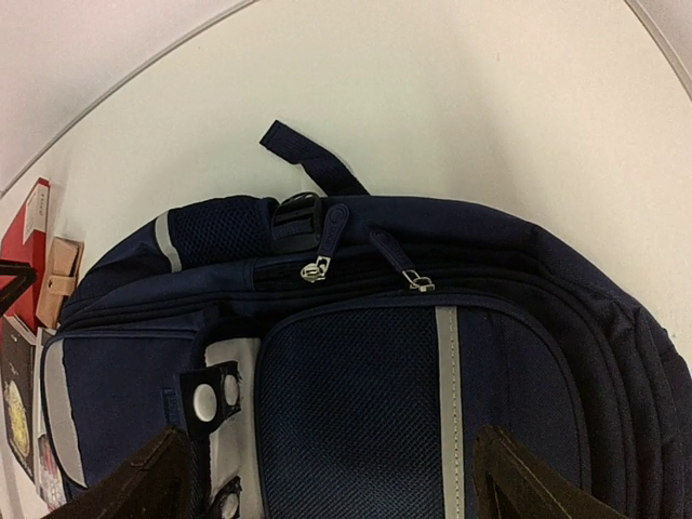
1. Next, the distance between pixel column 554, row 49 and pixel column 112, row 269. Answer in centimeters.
36.9 centimetres.
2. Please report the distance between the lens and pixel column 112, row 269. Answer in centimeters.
24.4 centimetres.
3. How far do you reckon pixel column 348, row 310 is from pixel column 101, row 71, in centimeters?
53.6 centimetres.
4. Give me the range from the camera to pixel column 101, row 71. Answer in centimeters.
42.9 centimetres.
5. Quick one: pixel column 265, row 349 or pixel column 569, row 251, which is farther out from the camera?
Pixel column 265, row 349.
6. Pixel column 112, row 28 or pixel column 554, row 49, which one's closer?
Pixel column 554, row 49.
